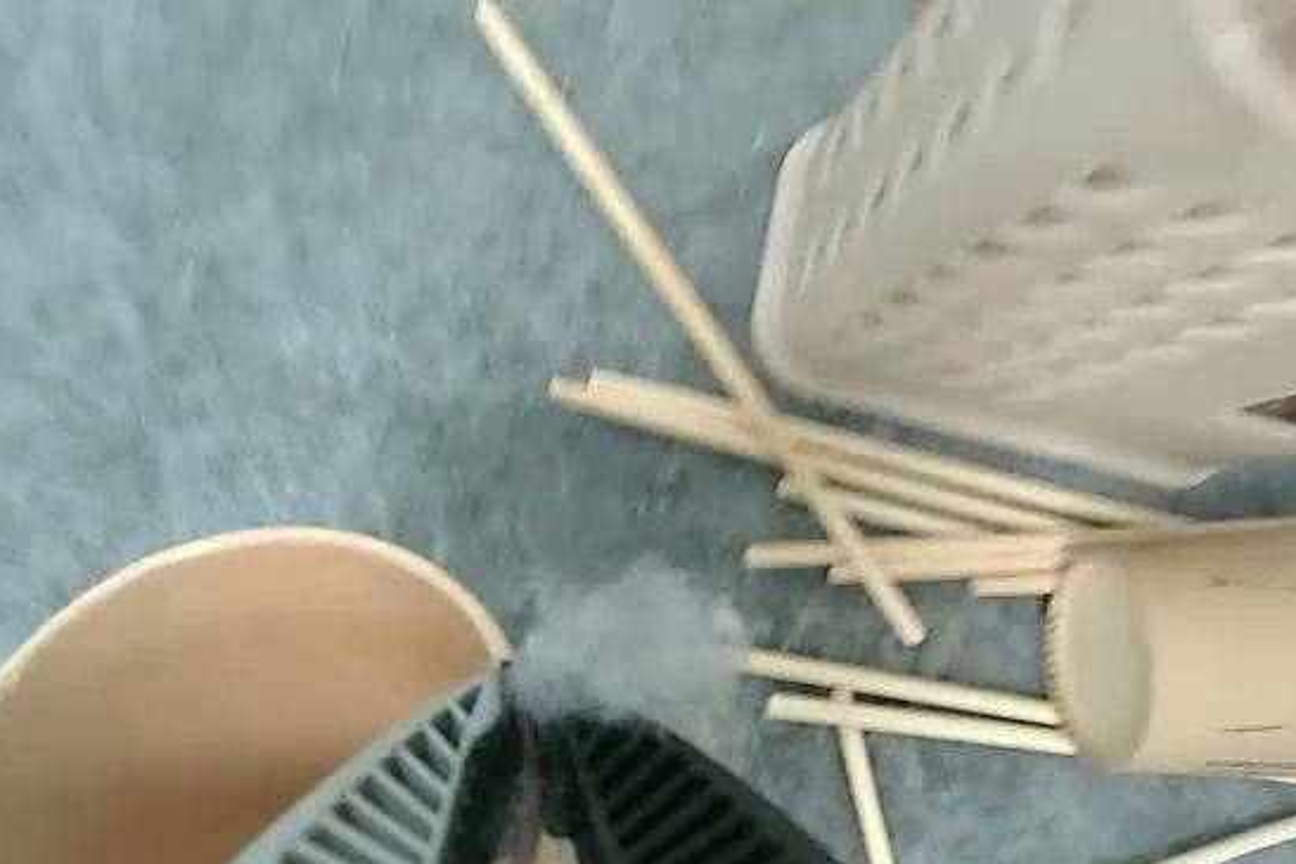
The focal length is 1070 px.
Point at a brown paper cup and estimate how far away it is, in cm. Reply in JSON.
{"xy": [1235, 652], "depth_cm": 23.2}
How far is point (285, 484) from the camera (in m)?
0.237
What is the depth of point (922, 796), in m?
0.258
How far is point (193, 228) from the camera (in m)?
0.232
